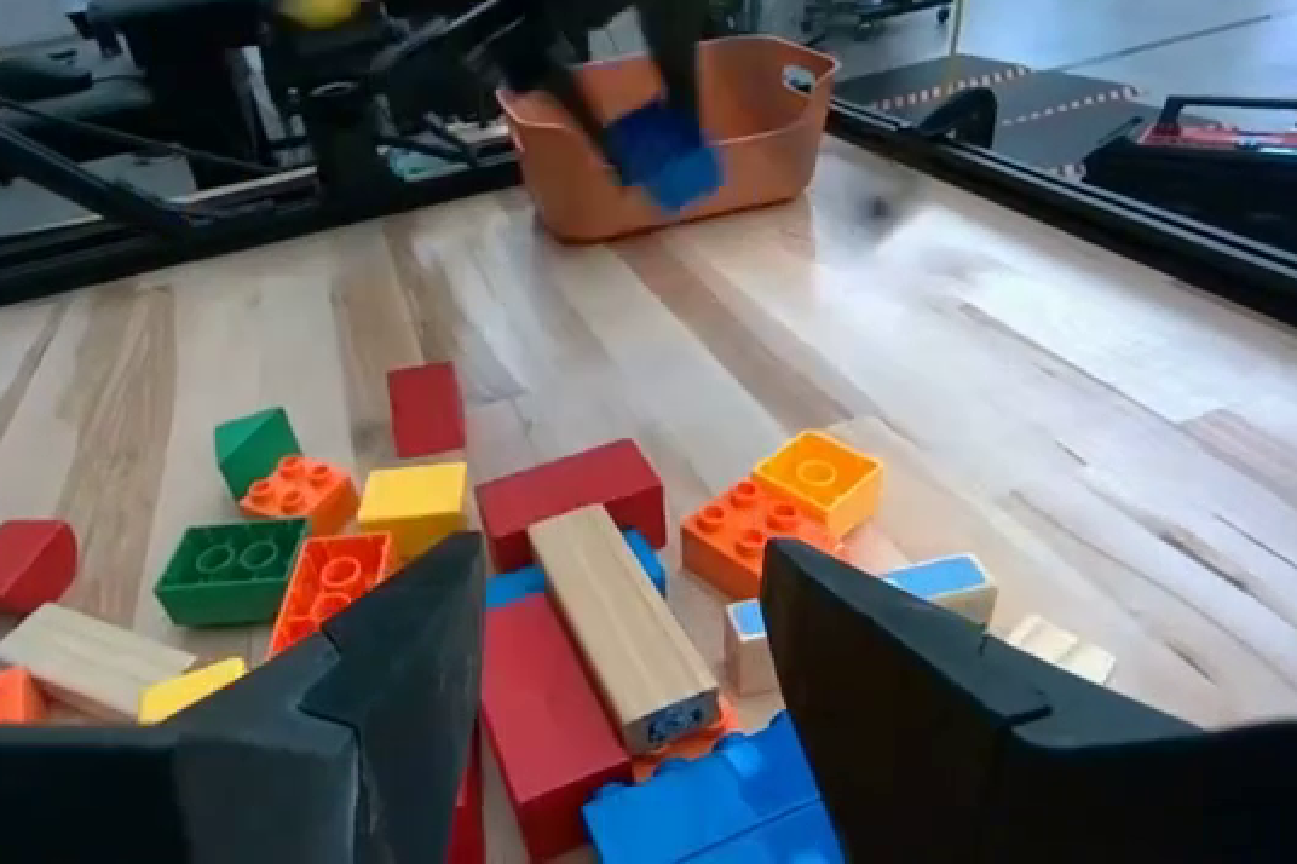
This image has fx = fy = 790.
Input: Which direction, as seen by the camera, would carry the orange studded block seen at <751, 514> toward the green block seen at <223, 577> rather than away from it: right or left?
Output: Left
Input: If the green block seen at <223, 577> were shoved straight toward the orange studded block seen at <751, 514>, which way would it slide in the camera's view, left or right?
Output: Right
